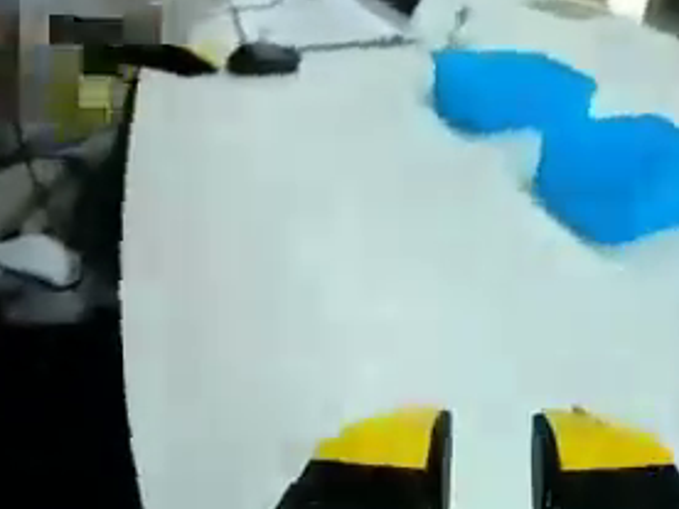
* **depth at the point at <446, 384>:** 270 mm
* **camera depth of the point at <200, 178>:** 427 mm
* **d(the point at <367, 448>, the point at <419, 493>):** 17 mm
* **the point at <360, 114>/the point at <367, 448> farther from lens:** the point at <360, 114>
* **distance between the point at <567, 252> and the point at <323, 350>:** 194 mm
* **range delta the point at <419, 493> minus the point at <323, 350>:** -213 mm
